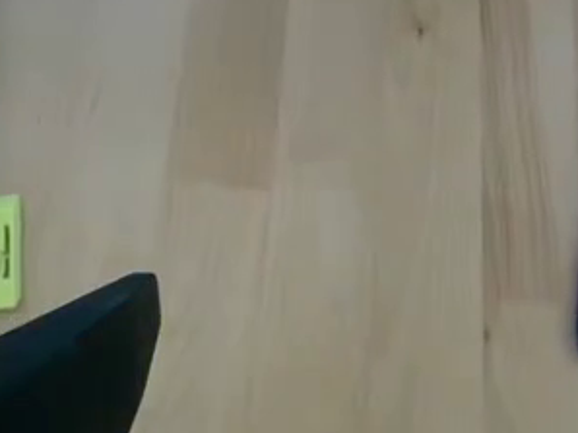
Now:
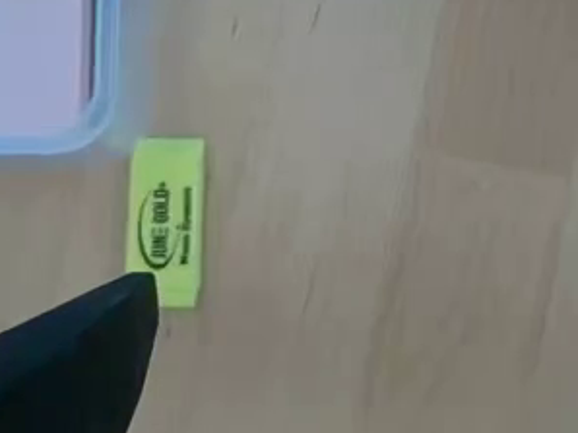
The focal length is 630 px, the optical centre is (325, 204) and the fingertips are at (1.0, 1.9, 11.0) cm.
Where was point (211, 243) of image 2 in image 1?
[26, 262]
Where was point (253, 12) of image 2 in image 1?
[49, 107]
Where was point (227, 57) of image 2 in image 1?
[33, 138]
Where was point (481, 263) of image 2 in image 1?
[216, 255]
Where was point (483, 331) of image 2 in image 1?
[221, 302]
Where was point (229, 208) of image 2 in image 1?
[38, 238]
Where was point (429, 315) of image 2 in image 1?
[183, 295]
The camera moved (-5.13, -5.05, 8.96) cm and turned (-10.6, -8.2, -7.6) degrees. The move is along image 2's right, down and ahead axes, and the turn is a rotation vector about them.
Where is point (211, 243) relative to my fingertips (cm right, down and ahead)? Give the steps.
Match in image 1: (26, 262)
Lens distortion: small
With the camera's turn undone = (26, 262) rotated by (10.6, 8.2, 7.6) degrees = (132, 113)
Shift in y = 113 − 243 = -130 px
Pixels from centre = 113 − 204 = -91 px
Depth = (focal length × move down − pixels from centre × move ahead) ÷ shift = (630 × (-5.05) − (-91) × 8.96) ÷ (-130) = (-3181.5 − (-815.36)) ÷ (-130) = -2366.14 ÷ (-130) = 18.2 cm
Right of the camera = (x − centre x) × depth ÷ focal length = (211 − 325) × 18.2 ÷ 630 = -3.3 cm
Down from the camera = (y − centre y) × depth ÷ focal length = (243 − 204) × 18.2 ÷ 630 = 1.1 cm
From the fingertips = (right, down, depth) − fingertips = (-3.3, 1.1, 18.2) − (1.0, 1.9, 11.0) = (-4.3, -0.8, 7.2) cm
If I closed now, would that point be between the fingertips? no
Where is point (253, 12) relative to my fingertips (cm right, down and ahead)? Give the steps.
Match in image 1: (49, 107)
Lens distortion: small
With the camera's turn undone = (49, 107) rotated by (10.6, 8.2, 7.6) degrees = (162, -40)
Shift in x = 162 − 253 = -91 px
Pixels from centre = 162 − 325 = -163 px
Depth = (focal length × move right − pixels from centre × move ahead) ÷ shift = (630 × (-5.13) − (-163) × 8.96) ÷ (-91) = (-3231.9 − (-1460.48)) ÷ (-91) = -1771.42 ÷ (-91) = 19.5 cm
Right of the camera = (x − centre x) × depth ÷ focal length = (253 − 325) × 19.5 ÷ 630 = -2.2 cm
Down from the camera = (y − centre y) × depth ÷ focal length = (12 − 204) × 19.5 ÷ 630 = -5.9 cm
From the fingertips = (right, down, depth) − fingertips = (-2.2, -5.9, 19.5) − (1.0, 1.9, 11.0) = (-3.2, -7.8, 8.5) cm
If I closed now, would that point be between the fingertips? no
